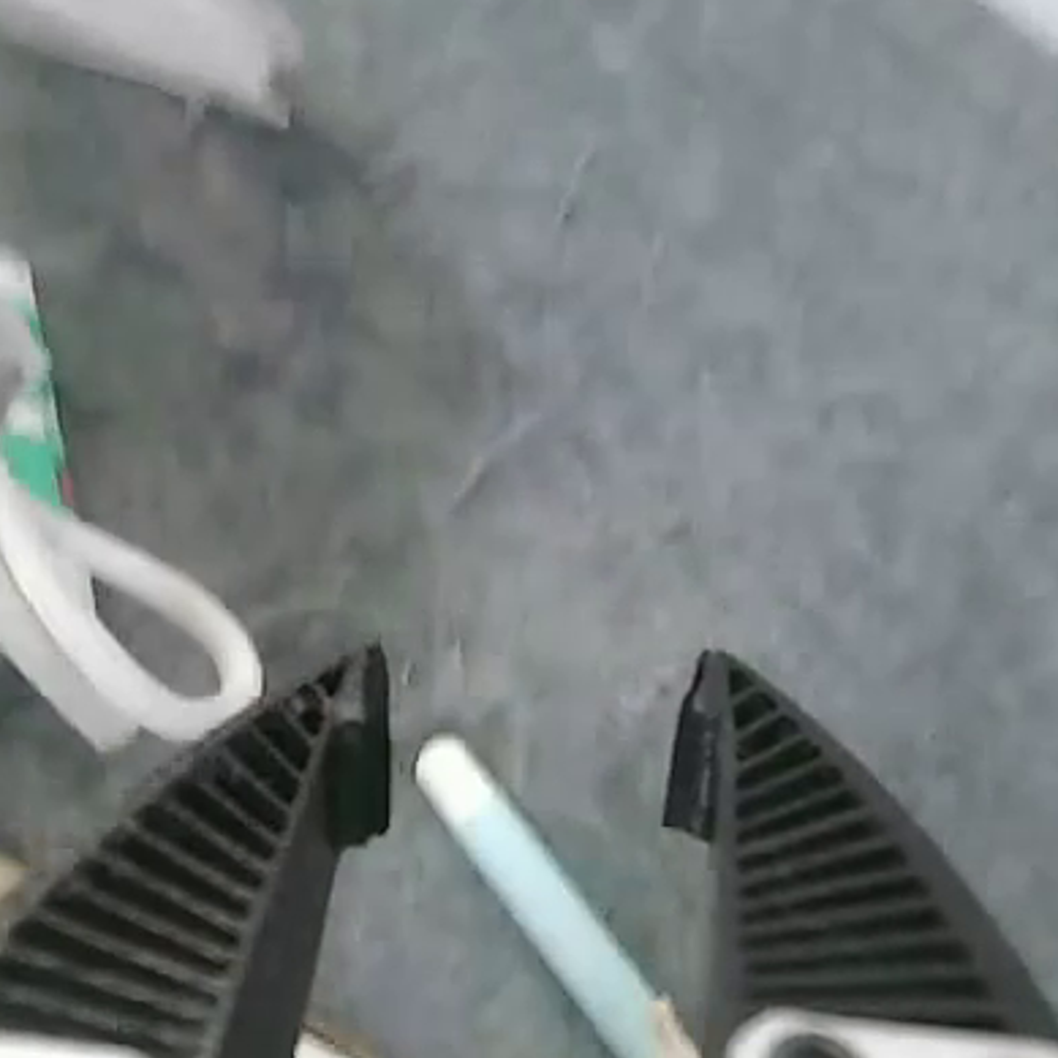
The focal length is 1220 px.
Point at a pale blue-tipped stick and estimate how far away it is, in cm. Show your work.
Location: (493, 830)
Edge pixels: (517, 924), (570, 885)
Size in pixels = √((570 − 517)² + (924 − 885)²) = 66 px
Physical size ≈ 1.2 cm
Distance from the camera = focal length × physical size ÷ size in pixels = 1220 × 1.2 ÷ 66 = 22.2 cm
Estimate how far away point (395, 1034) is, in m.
0.23
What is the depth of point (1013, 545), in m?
0.29
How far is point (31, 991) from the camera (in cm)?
8.1
